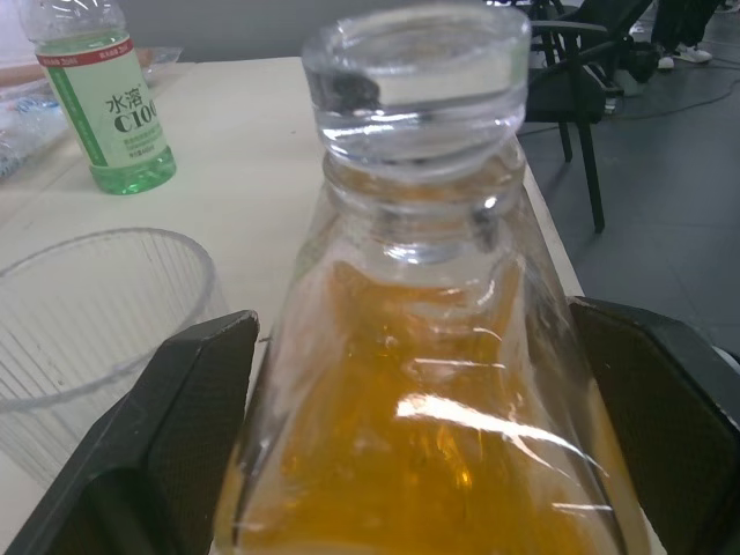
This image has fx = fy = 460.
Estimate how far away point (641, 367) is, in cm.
7.1
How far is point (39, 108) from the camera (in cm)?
40.3
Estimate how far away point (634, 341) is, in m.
0.072
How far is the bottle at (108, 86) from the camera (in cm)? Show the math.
Actual size ≈ 5.8 cm
Opposite edges: (60, 103), (141, 75)
Apparent size = √((141 − 60)² + (103 − 75)²) = 86 px
Depth = focal length × actual size / apparent size = 460 × 5.8 / 86 = 31.0 cm
